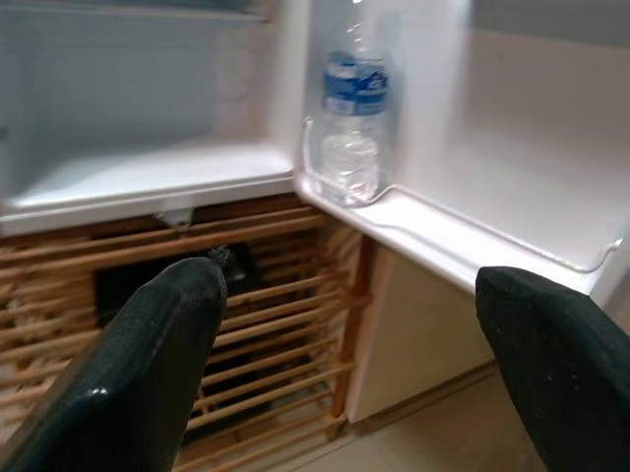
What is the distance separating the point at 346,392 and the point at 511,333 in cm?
79.9

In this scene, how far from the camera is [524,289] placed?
0.261ft

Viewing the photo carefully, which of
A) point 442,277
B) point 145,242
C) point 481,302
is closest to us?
point 481,302

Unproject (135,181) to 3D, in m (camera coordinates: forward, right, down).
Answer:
(0.465, -0.212, -0.062)

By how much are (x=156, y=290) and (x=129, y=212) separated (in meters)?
0.400

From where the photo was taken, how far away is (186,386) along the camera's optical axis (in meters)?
0.077

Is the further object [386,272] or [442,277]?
[386,272]

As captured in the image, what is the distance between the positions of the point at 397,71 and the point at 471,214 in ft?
0.456

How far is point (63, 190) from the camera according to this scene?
0.435 metres

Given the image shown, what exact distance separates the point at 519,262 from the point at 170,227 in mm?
352

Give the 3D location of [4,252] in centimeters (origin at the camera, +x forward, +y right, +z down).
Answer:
(39.6, -31.1, 1.7)

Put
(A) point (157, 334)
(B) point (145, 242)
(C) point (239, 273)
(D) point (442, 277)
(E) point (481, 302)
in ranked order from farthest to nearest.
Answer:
1. (C) point (239, 273)
2. (B) point (145, 242)
3. (D) point (442, 277)
4. (E) point (481, 302)
5. (A) point (157, 334)

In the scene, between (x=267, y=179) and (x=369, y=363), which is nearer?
(x=267, y=179)

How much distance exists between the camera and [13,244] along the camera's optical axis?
0.397 m

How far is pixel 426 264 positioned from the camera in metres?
0.331

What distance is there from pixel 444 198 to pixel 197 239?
266 mm

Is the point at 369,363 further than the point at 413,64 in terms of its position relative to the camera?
Yes

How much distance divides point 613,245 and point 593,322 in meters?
0.259

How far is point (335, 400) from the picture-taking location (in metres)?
0.834

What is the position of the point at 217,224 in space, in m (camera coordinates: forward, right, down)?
(0.468, -0.118, -0.012)

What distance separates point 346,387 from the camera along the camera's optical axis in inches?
32.10

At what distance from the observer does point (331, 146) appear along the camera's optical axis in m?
0.358

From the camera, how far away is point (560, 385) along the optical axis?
2.70 inches
